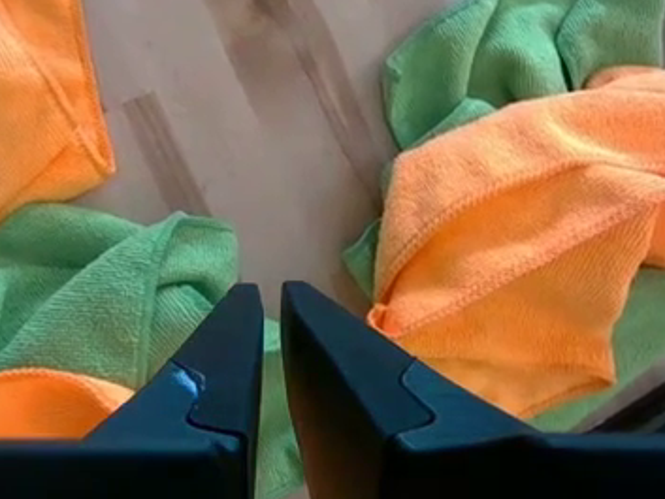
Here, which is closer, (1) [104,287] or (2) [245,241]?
(1) [104,287]

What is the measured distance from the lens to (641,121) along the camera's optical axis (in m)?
0.318

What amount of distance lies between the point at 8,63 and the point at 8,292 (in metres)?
0.102

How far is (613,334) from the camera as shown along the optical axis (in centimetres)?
37.0

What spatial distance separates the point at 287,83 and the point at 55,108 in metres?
0.125

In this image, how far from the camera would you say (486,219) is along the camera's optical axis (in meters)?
0.295

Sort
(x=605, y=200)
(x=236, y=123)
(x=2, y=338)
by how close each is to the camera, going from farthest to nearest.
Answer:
(x=236, y=123) → (x=605, y=200) → (x=2, y=338)

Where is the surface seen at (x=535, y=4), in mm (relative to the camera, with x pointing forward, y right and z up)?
(370, 116, 142)

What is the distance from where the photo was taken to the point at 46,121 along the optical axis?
0.254m

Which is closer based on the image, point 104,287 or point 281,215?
point 104,287

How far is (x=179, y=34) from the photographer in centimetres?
30.6

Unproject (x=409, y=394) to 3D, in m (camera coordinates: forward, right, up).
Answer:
(0.070, 0.008, -0.016)

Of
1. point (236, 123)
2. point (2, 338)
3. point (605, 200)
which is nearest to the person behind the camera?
point (2, 338)

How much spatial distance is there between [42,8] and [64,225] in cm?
10.9

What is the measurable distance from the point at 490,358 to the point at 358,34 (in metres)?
0.184

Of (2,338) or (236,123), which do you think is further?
(236,123)

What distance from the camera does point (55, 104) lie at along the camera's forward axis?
25.4 cm

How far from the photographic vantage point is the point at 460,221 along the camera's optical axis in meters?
0.294

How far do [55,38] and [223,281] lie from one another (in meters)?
0.147

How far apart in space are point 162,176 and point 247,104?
0.060 meters

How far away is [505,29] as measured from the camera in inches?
13.92

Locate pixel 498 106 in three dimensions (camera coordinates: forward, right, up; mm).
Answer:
(360, 91, 81)

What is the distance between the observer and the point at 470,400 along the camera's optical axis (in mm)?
71
